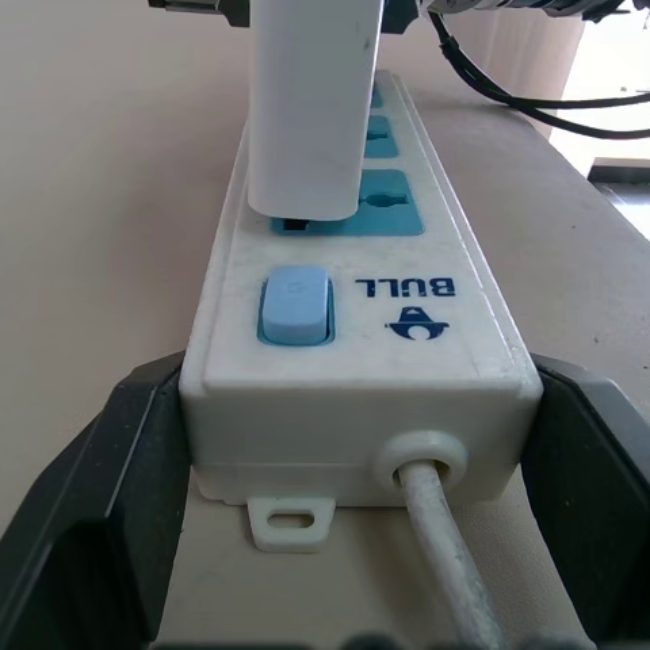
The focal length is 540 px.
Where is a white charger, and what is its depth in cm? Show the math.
Location: (317, 95)
Edge pixels: (249, 108), (369, 110)
Size in pixels = √((369 - 249)² + (110 - 108)²) = 120 px
True size ≈ 2.1 cm
Depth = focal length · true size / size in pixels = 540 · 2.1 / 120 = 9.4 cm
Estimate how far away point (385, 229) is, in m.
0.115
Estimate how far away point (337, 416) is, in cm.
8.5
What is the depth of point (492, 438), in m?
0.087
